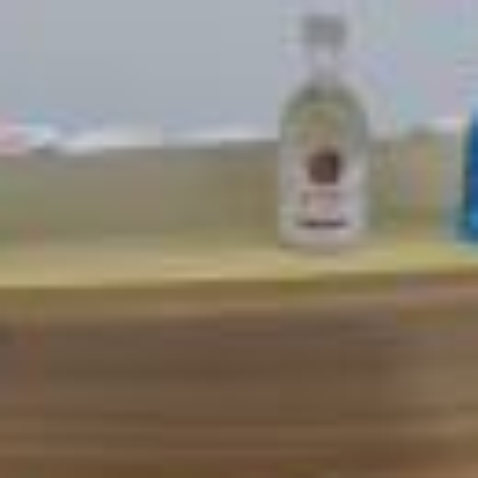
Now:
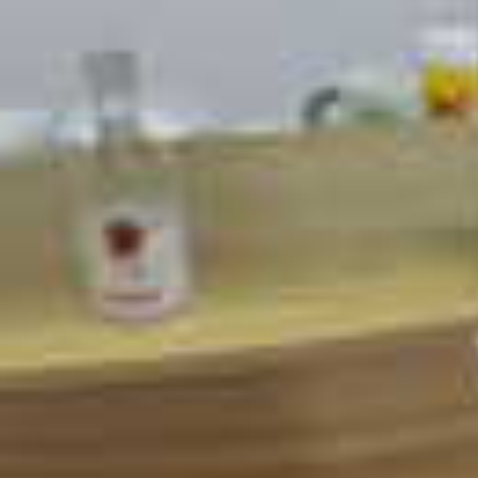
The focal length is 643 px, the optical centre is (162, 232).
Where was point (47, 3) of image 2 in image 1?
[127, 54]
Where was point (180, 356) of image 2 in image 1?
[363, 276]
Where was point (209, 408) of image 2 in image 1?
[326, 391]
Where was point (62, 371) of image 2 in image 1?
[259, 285]
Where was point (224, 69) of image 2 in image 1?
hidden
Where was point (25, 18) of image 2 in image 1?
[105, 66]
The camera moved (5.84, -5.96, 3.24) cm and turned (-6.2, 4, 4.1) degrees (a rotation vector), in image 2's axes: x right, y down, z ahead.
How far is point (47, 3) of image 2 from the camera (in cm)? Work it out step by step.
Same point in image 1: (127, 54)
Lens distortion: too large to triangulate
Depth ≈ 192.0 cm
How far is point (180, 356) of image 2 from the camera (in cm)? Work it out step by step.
Same point in image 1: (363, 276)
Lens distortion: too large to triangulate
Depth ≈ 22.9 cm
